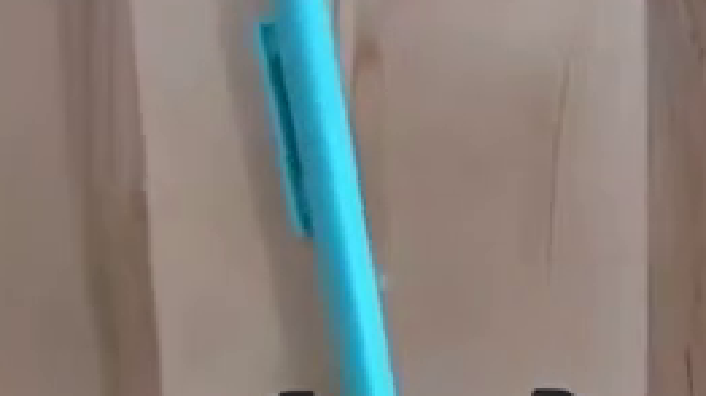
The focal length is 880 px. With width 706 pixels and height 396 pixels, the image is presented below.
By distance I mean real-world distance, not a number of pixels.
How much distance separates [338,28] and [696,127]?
0.205 feet

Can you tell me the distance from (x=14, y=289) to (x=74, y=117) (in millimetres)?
35

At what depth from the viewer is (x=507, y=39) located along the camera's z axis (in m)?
0.150

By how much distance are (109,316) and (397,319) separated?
0.054 metres

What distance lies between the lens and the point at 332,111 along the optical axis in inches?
5.95

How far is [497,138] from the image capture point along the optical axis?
0.495 ft

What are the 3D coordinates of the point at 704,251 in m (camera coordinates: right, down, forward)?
(0.060, 0.009, 0.147)

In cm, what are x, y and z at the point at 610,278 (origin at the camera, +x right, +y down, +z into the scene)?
(4.4, 1.4, 15.0)

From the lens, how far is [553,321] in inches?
5.95

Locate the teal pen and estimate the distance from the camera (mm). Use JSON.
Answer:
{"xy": [348, 303], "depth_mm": 152}

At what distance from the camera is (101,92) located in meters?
0.159

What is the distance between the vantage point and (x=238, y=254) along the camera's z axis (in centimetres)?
15.8

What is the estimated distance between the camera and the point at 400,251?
154 mm

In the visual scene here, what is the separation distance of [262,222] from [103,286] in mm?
33

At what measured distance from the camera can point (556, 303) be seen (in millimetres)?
151
